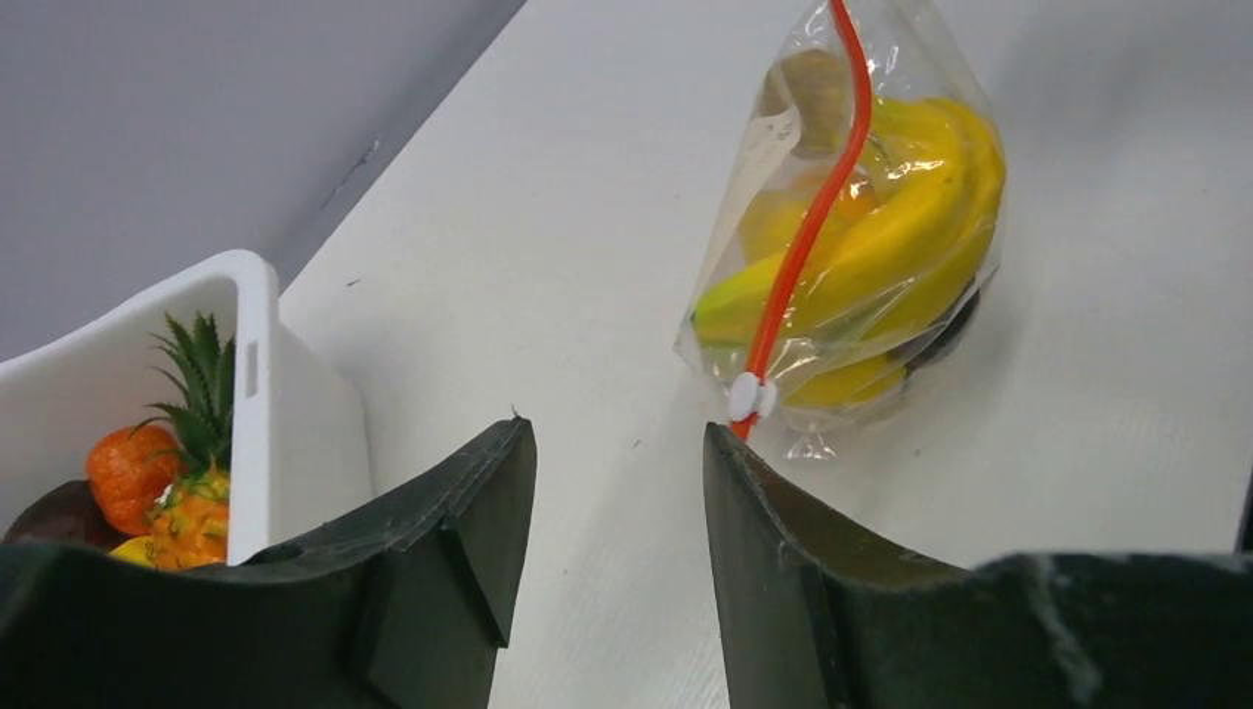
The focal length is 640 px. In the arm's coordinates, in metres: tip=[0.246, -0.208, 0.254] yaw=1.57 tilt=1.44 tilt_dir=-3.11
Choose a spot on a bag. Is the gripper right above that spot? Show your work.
Bag: pixel (887, 237)
Going straight down, the gripper lands at: (757, 615)
Error right in the image ≈ 0.081 m
Error up in the image ≈ 0.102 m
Image right, in the arm's axes = (cos(yaw), sin(yaw)) = (cos(1.57), sin(1.57)) = (0.001, 1.000)
Image up, in the arm's axes = (-sin(yaw), cos(yaw)) = (-1.000, 0.001)
Move = error right × image right + error up × image up = 0.081 × (0.001, 1.000) + 0.102 × (-1.000, 0.001) = (-0.102, 0.081) m
New position = tip + move = (0.246, -0.208) + (-0.102, 0.081) = (0.144, -0.127) m
Length of the move = √((-0.102)² + 0.081²) = 0.130 m
Lined up (within 0.02 m)? 0.130 ≥ 0.02, so no
